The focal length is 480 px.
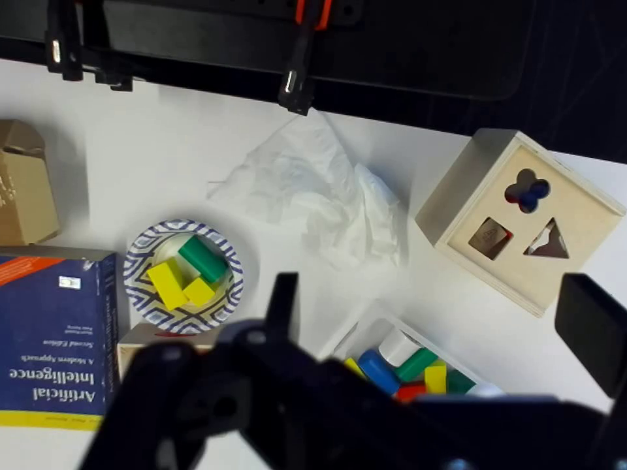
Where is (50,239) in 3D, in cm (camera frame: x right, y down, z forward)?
(-34.3, 0.7, 64.6)

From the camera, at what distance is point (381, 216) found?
0.567 m

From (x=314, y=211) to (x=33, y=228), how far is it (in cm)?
33.4

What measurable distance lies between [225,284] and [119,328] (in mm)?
162

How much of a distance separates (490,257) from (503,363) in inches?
9.69

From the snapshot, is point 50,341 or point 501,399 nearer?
point 501,399

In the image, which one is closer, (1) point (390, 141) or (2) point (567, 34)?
(1) point (390, 141)

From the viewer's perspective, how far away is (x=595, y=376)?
0.132 metres

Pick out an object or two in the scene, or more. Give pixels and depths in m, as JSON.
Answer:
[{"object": "wooden shape sorter", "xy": [517, 224], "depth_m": 0.472}, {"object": "longer yellow block", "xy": [167, 284], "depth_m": 0.619}, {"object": "patterned round plate", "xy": [138, 274], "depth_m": 0.623}, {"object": "green cylinder", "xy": [203, 258], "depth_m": 0.611}, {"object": "square yellow block", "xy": [200, 291], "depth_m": 0.618}]

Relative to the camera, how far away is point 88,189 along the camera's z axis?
2.058 feet

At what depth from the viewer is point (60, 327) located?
609 millimetres

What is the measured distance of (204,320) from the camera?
63.4 cm

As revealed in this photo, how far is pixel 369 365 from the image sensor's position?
646mm

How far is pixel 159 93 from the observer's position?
0.596 meters

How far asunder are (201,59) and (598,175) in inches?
19.39

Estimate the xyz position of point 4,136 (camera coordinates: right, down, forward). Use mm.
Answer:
(-347, -111, 559)

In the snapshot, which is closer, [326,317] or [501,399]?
[501,399]

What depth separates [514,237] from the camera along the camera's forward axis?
47.6 centimetres
